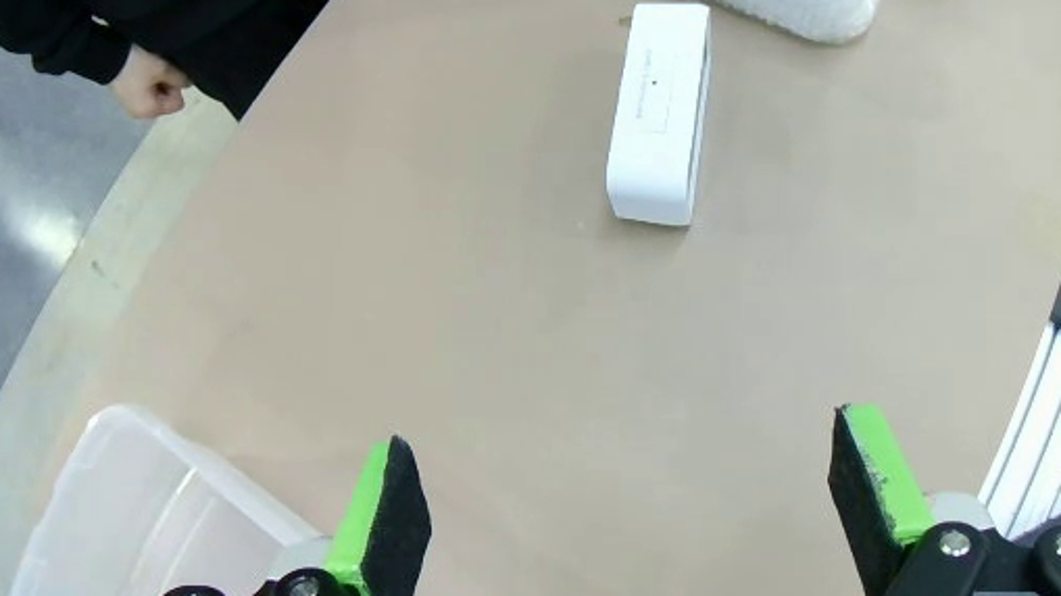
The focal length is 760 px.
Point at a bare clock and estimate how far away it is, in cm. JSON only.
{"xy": [659, 117], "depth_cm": 43.7}
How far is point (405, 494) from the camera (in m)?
0.13
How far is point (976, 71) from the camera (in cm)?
49.6
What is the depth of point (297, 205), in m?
0.53
